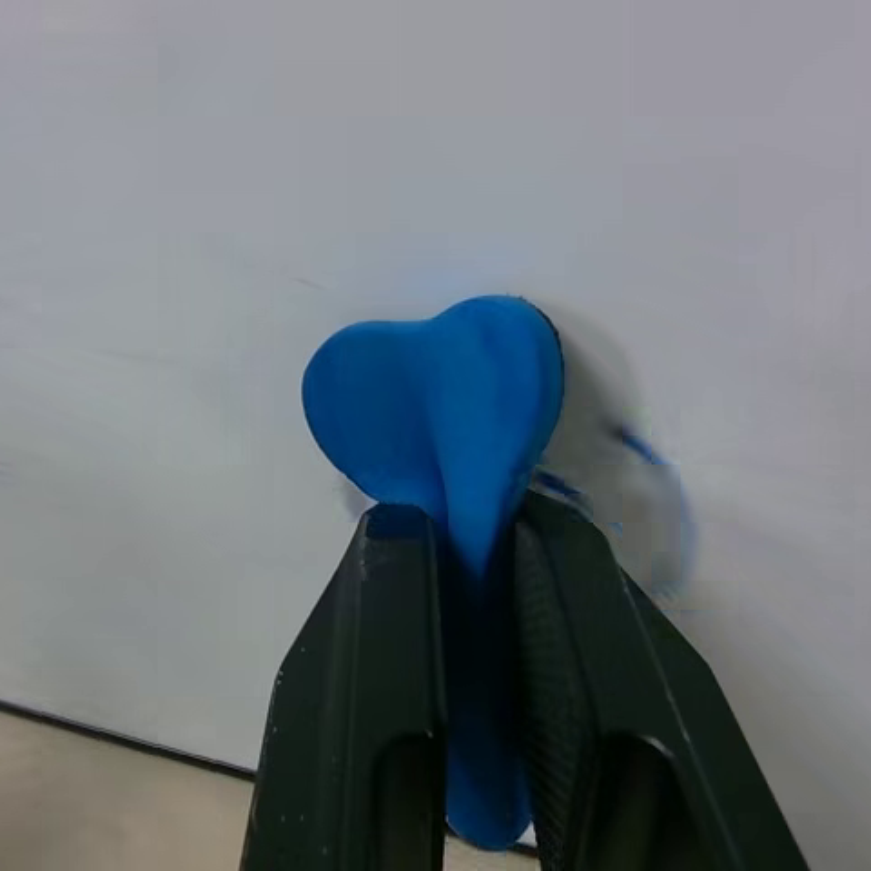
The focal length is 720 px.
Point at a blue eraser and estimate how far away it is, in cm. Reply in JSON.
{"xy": [432, 412], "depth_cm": 8.9}
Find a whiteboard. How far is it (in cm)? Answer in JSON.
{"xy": [102, 345], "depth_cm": 11.3}
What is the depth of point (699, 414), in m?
0.093
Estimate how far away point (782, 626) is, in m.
0.103
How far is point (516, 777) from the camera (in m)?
0.087
